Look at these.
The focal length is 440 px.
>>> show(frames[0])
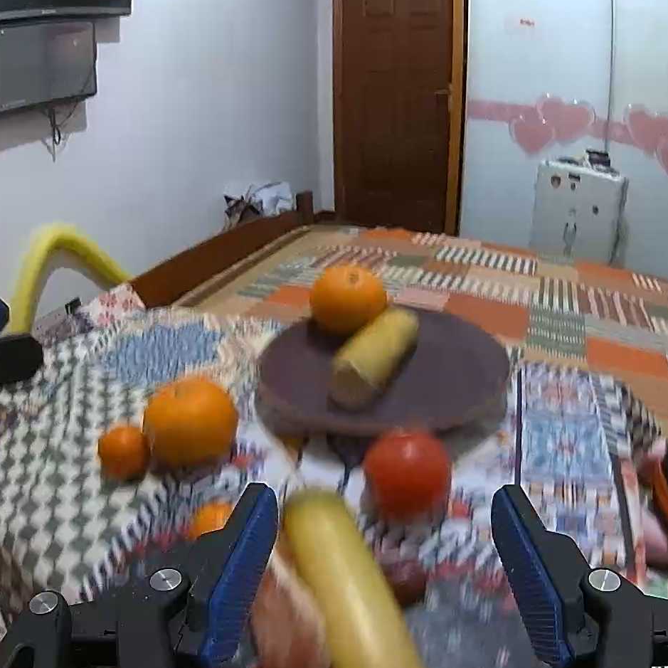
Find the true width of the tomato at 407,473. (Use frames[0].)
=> about 0.046 meters
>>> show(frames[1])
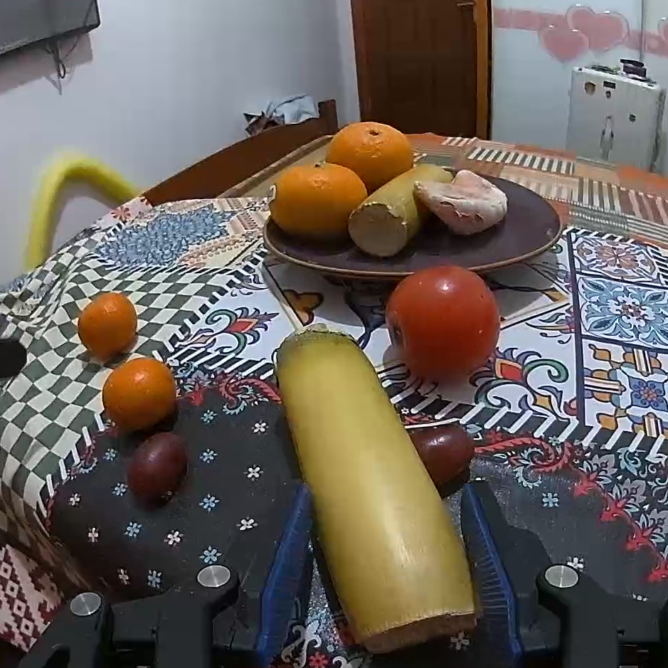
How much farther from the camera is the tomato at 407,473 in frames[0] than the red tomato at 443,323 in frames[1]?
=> 0.054 meters
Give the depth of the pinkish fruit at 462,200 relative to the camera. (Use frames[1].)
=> about 0.239 meters
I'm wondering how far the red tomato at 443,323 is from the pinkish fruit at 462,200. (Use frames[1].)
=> about 0.115 meters
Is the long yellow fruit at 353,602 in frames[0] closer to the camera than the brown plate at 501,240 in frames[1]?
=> yes
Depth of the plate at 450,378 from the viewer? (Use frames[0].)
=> about 0.337 meters
